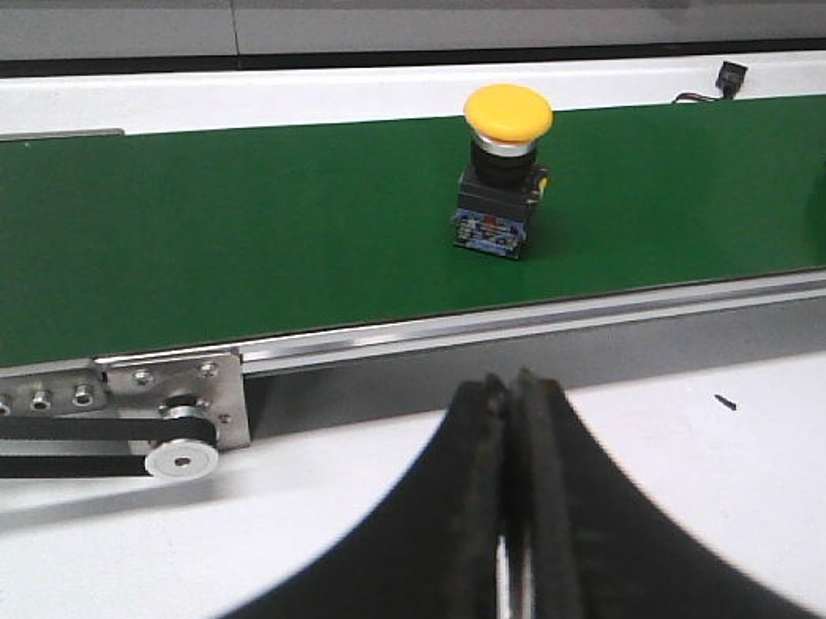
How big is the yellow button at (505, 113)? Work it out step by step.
Physical size ≈ 3.6 cm
Opposite edges: (465, 113), (551, 113)
Size in pixels = 551 − 465 = 86 px
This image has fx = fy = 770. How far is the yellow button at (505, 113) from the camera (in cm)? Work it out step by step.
Distance = focal length × physical size ÷ size in pixels = 770 × 3.6 ÷ 86 = 32.2 cm
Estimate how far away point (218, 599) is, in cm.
31.0
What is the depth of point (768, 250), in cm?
39.6
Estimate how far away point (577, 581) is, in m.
0.067
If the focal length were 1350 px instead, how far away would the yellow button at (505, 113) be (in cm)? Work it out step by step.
Distance = focal length × physical size ÷ size in pixels = 1350 × 3.6 ÷ 86 = 56.5 cm
